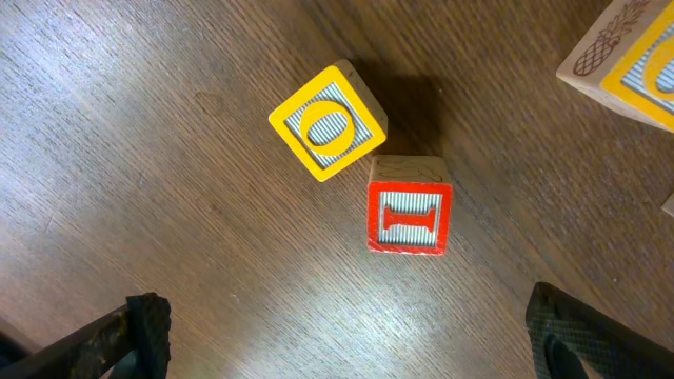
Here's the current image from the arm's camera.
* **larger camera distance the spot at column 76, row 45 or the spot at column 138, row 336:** the spot at column 76, row 45
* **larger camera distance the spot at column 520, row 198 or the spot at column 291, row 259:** the spot at column 291, row 259
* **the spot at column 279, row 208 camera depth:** 16.9 centimetres
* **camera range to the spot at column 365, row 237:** 16.8 centimetres
